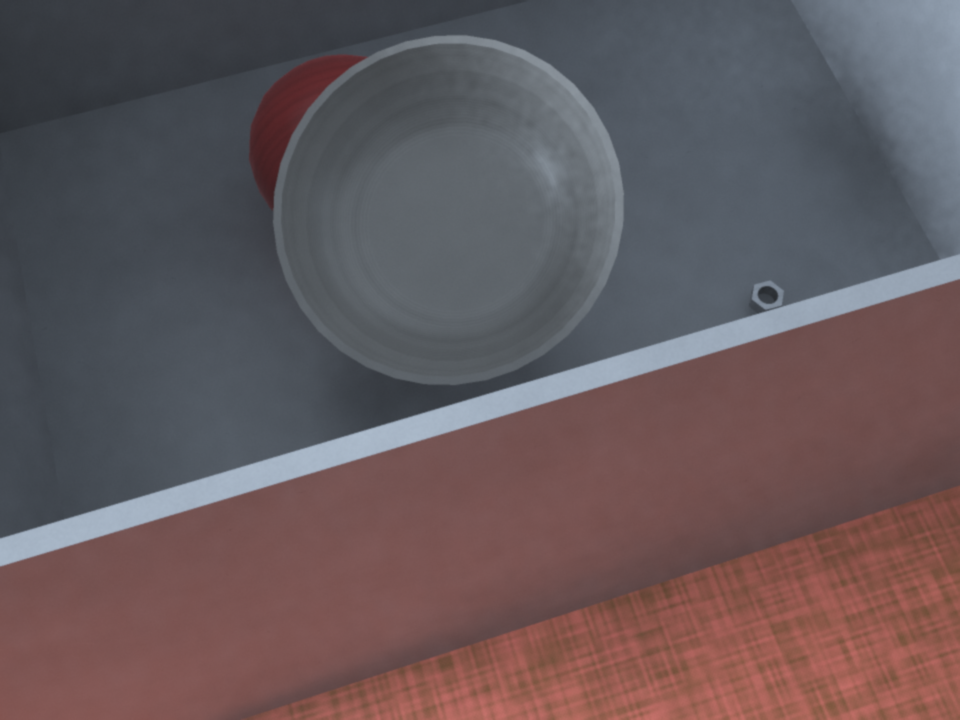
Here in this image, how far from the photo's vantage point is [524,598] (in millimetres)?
395

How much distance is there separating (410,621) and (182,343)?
0.182 metres

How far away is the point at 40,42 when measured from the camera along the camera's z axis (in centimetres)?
49.6

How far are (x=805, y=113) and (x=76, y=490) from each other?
36.8 centimetres

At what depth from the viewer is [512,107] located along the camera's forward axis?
17.17 inches

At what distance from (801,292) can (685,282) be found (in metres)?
0.051

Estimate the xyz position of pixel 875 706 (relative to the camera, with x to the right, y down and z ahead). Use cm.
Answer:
(14.8, 12.9, 42.6)

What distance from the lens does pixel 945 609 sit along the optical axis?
44.1 centimetres

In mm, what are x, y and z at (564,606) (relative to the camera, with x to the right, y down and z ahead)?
(32, 93, 428)

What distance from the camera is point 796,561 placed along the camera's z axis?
0.450 metres

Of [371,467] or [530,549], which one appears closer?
[371,467]

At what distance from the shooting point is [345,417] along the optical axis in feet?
1.553

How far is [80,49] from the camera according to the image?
0.506 meters

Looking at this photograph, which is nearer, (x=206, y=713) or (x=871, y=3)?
(x=206, y=713)

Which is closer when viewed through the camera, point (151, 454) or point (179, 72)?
point (151, 454)

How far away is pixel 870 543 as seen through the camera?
45.3 centimetres

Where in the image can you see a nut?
(768, 290)

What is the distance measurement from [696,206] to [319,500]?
31.7 cm
